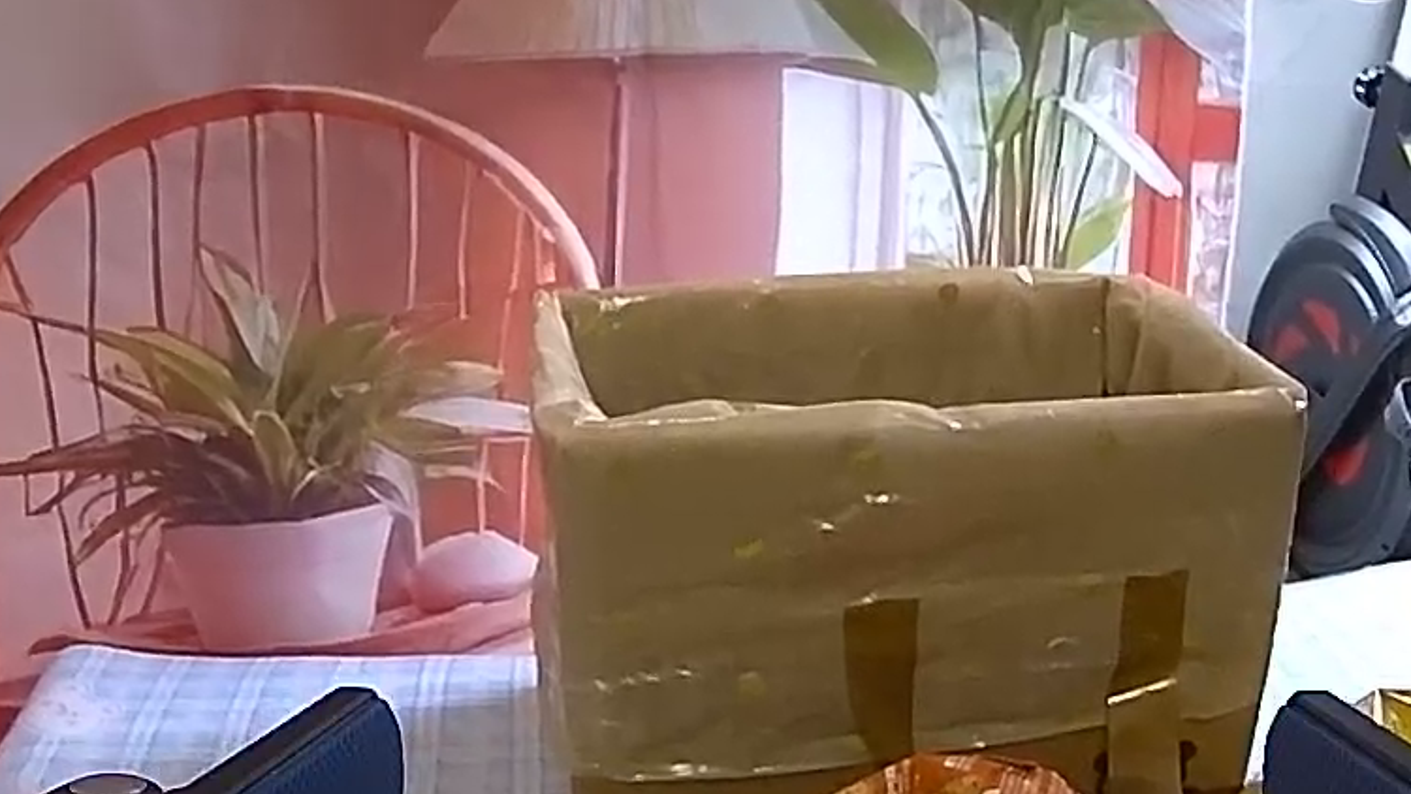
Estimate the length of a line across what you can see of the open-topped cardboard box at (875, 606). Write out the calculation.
Actual size: about 29.6 cm
Edges: (535, 630), (1282, 579)
Apparent size = sqrt((1282 - 535)^2 + (630 - 579)^2) = 749 px
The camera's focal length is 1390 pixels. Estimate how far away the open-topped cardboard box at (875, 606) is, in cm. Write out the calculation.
Distance from the camera = focal length * actual size / apparent size = 1390 * 29.6 / 749 = 54.9 cm
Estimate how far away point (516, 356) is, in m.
0.820
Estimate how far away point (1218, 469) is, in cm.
52.0
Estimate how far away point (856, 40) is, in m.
0.866
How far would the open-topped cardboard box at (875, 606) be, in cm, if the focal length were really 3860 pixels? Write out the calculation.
Distance from the camera = focal length * actual size / apparent size = 3860 * 29.6 / 749 = 152.5 cm
